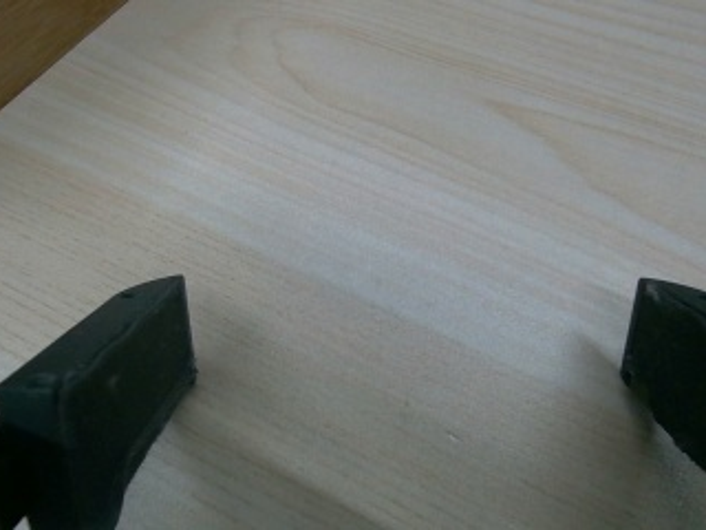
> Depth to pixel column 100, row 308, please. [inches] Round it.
3
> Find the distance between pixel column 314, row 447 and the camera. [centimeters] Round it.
9
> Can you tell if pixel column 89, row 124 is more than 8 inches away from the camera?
No.
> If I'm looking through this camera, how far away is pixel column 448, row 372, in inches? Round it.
4
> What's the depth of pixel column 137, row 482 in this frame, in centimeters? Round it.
9
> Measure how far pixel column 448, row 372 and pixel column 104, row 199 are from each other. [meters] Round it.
0.09
